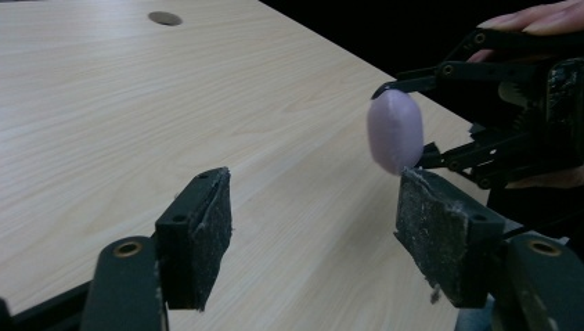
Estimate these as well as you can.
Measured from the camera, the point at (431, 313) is 9.3 inches away.
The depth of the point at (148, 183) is 9.7 inches.
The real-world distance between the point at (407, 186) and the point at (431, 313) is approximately 7.6 inches.
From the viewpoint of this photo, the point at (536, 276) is 2.2 inches away.
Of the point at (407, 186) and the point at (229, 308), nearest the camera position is the point at (407, 186).
